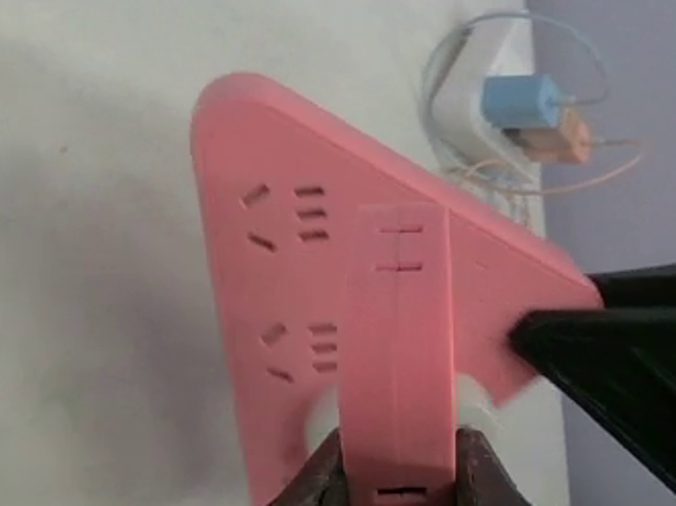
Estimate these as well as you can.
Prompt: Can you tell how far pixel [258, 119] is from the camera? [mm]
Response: 203 mm.

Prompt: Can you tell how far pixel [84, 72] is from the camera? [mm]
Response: 285 mm.

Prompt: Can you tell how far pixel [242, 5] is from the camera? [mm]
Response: 368 mm.

